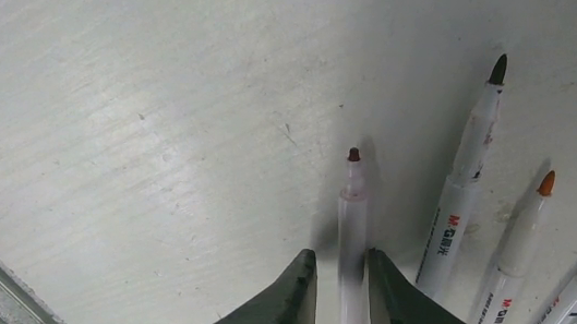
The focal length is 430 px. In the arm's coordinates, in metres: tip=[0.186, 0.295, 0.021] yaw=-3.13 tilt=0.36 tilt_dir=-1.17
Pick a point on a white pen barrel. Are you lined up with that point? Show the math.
White pen barrel: at (456, 205)
Going straight down, the gripper lands at: (343, 258)
Error right in the image ≈ 0.034 m
Error up in the image ≈ 0.029 m
Image right, in the arm's axes = (cos(yaw), sin(yaw)) = (cos(-3.13), sin(-3.13)) = (-1.000, -0.012)
Image up, in the arm's axes = (-sin(yaw), cos(yaw)) = (0.012, -1.000)
Move = error right · image right + error up · image up = 0.034 · (-1.000, -0.012) + 0.029 · (0.012, -1.000) = (-0.034, -0.029) m
Target = tip + move = (0.186, 0.295) + (-0.034, -0.029) = (0.152, 0.266) m
Distance to move = √((-0.034)² + (-0.029)²) = 0.045 m
Lined up (within 0.02 m)? 0.045 ≥ 0.02, so no
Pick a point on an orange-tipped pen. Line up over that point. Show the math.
Orange-tipped pen: at (545, 188)
Going straight down, the gripper lands at: (343, 258)
Error right in the image ≈ 0.059 m
Error up in the image ≈ 0.034 m
Image right, in the arm's axes = (cos(yaw), sin(yaw)) = (cos(-3.13), sin(-3.13)) = (-1.000, -0.012)
Image up, in the arm's axes = (-sin(yaw), cos(yaw)) = (0.012, -1.000)
Move = error right · image right + error up · image up = 0.059 · (-1.000, -0.012) + 0.034 · (0.012, -1.000) = (-0.059, -0.035) m
Target = tip + move = (0.186, 0.295) + (-0.059, -0.035) = (0.127, 0.260) m
Distance to move = √((-0.059)² + (-0.035)²) = 0.069 m
Lined up to begin with (within 0.02 m)? 0.069 ≥ 0.02, so no
